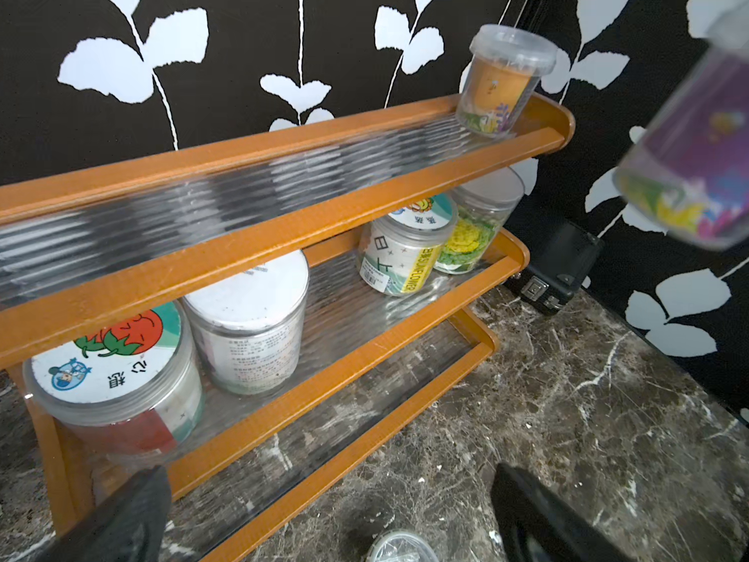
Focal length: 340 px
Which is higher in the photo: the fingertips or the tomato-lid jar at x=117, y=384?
The tomato-lid jar at x=117, y=384.
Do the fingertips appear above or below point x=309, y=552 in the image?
Above.
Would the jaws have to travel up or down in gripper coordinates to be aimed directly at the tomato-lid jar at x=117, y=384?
Down.
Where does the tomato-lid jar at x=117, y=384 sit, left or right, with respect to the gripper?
Left.
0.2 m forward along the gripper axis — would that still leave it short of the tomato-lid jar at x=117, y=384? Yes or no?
No.
